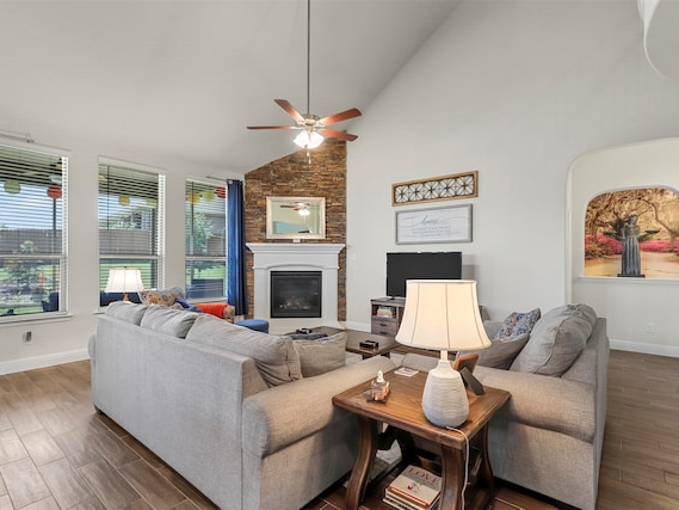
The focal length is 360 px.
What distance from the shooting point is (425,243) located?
5.38 m

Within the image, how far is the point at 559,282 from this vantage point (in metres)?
4.27

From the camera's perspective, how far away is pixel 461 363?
171 cm

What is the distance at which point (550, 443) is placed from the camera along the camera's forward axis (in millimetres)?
1759

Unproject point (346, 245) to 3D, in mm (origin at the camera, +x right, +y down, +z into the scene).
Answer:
(127, -168, 6290)

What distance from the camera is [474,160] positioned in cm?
492

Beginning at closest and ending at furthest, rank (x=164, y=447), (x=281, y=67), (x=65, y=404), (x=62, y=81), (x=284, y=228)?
1. (x=164, y=447)
2. (x=65, y=404)
3. (x=62, y=81)
4. (x=281, y=67)
5. (x=284, y=228)

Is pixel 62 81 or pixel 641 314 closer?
pixel 62 81

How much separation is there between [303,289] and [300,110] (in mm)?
2910

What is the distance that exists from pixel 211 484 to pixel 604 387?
2.54m

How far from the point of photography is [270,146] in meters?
5.84

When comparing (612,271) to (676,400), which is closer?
(676,400)

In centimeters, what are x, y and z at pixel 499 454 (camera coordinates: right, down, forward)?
(85, 106, 192)

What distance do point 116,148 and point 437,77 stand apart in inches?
181

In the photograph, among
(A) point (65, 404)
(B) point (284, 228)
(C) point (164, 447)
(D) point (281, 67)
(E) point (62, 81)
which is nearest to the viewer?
(C) point (164, 447)

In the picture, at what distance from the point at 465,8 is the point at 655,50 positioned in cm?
317

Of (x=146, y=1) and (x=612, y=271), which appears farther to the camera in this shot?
(x=612, y=271)

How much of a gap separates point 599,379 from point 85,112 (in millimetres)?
5370

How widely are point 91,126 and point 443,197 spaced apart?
464cm

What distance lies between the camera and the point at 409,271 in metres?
5.23

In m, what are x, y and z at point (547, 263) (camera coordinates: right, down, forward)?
(2.50, 0.10, 4.36)

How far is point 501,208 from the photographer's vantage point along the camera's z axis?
470 centimetres

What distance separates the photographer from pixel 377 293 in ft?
19.4
